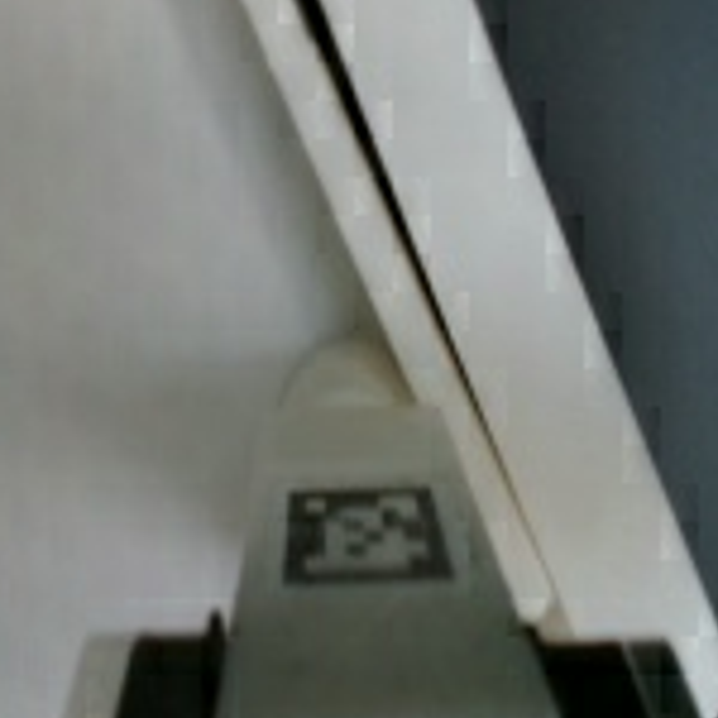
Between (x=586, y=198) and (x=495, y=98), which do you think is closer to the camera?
(x=495, y=98)

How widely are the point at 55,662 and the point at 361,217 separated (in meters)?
0.090

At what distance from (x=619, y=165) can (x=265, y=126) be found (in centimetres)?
7.0

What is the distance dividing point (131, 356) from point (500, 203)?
0.077 m

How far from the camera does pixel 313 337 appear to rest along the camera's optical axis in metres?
0.152

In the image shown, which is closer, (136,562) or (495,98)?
(495,98)

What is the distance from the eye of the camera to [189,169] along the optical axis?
0.149m

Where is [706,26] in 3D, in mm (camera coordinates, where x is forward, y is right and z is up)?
(147, 67, 36)

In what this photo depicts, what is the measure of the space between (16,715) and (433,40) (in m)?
0.119

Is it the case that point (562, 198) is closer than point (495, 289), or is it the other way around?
point (495, 289)

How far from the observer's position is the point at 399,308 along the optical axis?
12.7 centimetres

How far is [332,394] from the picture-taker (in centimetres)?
11.8

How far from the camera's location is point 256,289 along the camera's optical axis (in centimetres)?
15.1

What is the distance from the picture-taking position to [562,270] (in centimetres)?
12.5

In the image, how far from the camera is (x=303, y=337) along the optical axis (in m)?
0.152

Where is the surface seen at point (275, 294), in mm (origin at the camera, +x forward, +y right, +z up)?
(151, -17, 7)

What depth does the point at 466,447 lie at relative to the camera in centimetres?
13.0

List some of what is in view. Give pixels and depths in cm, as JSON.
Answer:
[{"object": "leg", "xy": [351, 380], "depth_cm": 12.1}]
